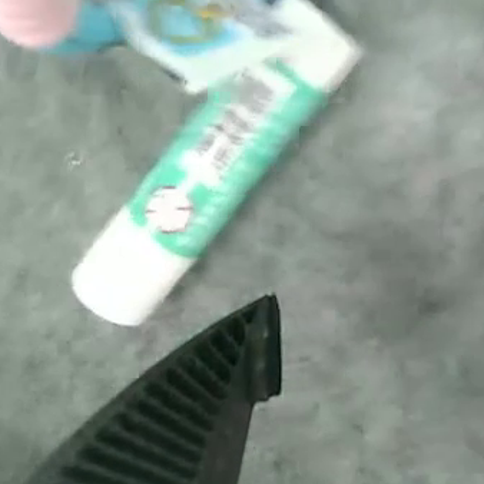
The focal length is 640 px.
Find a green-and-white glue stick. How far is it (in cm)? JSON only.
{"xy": [234, 138], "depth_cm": 13.7}
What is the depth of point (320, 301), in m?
0.164
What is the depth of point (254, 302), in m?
0.123
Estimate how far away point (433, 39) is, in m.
0.148
